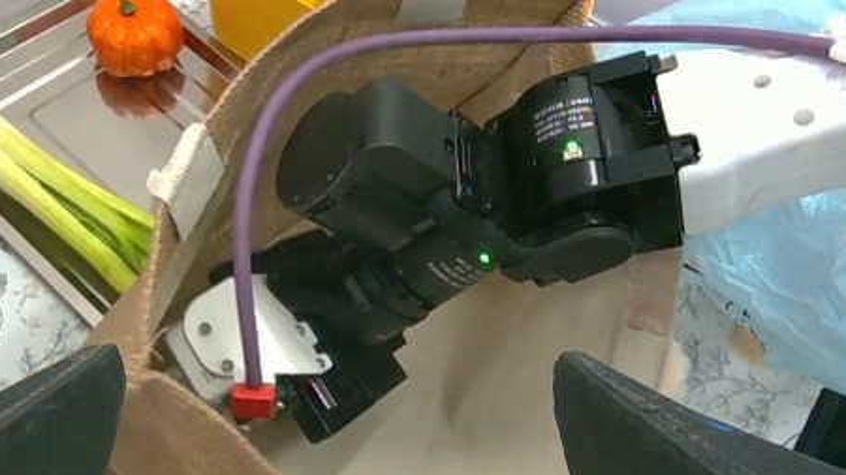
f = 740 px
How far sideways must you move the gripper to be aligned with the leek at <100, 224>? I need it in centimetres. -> About 17.6 cm left, I think.
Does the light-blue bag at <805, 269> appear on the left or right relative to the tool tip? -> Confirmed: right.
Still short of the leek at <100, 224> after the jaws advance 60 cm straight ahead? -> Nope.
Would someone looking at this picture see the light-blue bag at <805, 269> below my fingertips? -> Nope.
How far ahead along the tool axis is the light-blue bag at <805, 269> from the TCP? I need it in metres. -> About 0.199 m.
